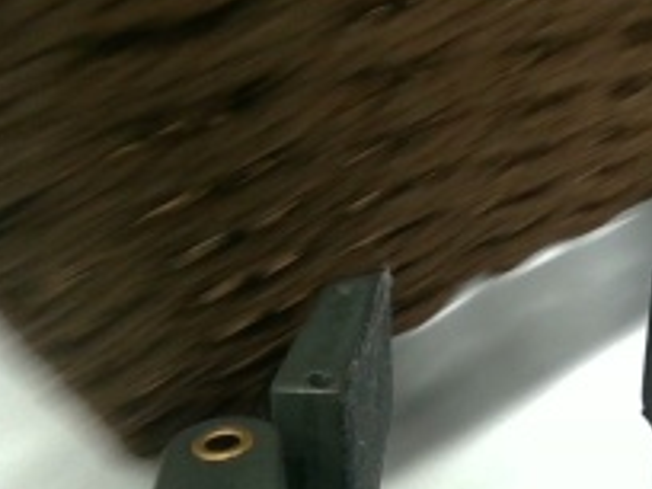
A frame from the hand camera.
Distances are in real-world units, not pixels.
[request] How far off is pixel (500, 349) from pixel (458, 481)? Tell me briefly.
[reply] I get 31 mm.
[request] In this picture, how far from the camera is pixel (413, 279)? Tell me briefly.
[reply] 142 mm from the camera.
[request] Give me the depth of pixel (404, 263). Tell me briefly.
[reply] Around 136 mm.
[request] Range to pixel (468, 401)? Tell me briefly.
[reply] 145 mm or so.
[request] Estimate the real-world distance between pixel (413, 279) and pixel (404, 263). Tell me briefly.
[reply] It's about 7 mm.
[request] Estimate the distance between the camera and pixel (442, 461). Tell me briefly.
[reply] 139 mm.
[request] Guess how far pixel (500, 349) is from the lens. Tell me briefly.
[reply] Pixel (500, 349) sits about 151 mm away.
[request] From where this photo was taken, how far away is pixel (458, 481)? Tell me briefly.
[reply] Estimated at 136 mm.
